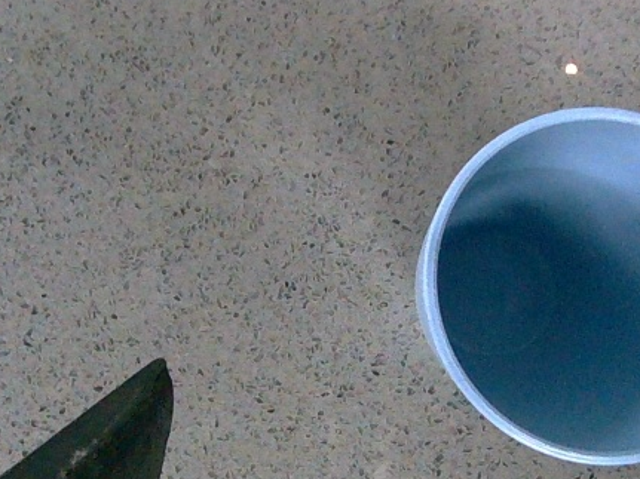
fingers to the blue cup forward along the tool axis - 92 millimeters
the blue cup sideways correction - right 71 millimeters
